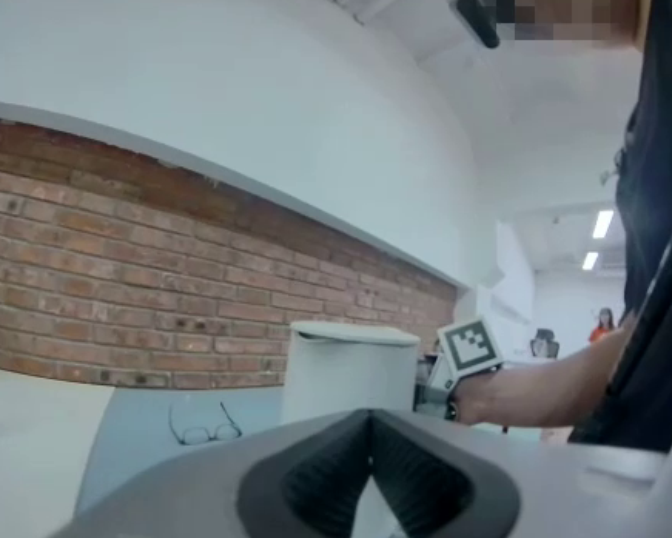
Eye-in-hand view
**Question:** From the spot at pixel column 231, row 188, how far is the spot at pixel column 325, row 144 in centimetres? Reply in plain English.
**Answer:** The spot at pixel column 231, row 188 and the spot at pixel column 325, row 144 are 40 cm apart.

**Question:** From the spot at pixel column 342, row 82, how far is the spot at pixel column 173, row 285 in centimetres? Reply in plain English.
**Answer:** The spot at pixel column 342, row 82 and the spot at pixel column 173, row 285 are 111 cm apart.

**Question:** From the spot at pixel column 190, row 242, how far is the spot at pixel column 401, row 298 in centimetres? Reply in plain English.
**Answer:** The spot at pixel column 190, row 242 and the spot at pixel column 401, row 298 are 109 cm apart.

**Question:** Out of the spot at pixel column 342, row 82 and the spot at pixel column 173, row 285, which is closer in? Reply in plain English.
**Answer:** Between the spot at pixel column 342, row 82 and the spot at pixel column 173, row 285, the one more in the foreground is the spot at pixel column 173, row 285.

